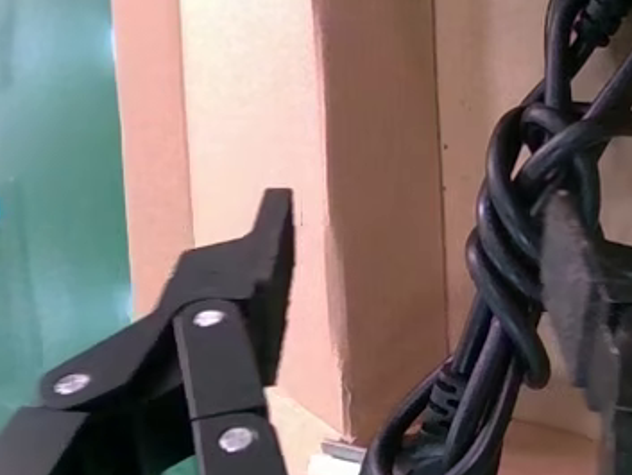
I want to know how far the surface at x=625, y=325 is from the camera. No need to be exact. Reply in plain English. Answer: The surface at x=625, y=325 sits 5 inches from the camera.
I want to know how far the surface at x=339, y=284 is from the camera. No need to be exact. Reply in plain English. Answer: The surface at x=339, y=284 sits 10 inches from the camera.
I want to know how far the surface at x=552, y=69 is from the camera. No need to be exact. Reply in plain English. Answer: The surface at x=552, y=69 sits 8 inches from the camera.
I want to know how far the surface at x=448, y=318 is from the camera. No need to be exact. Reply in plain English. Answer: The surface at x=448, y=318 sits 11 inches from the camera.
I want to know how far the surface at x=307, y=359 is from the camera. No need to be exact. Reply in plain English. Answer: The surface at x=307, y=359 sits 11 inches from the camera.
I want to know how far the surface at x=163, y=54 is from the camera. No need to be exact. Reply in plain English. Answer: The surface at x=163, y=54 sits 15 inches from the camera.
